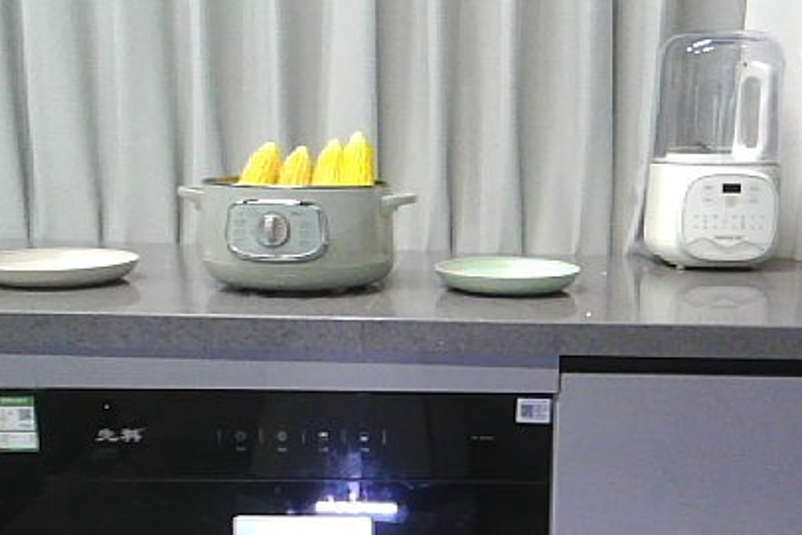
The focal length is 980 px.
Quick one: depth of the corn, in m?
=> 1.36 meters
Quick one: depth of the white blender, in m?
=> 1.61 meters
Quick one: depth of the pot, in m?
=> 1.18 meters
Next: overall length of the white blender. (in m)
=> 0.37 meters
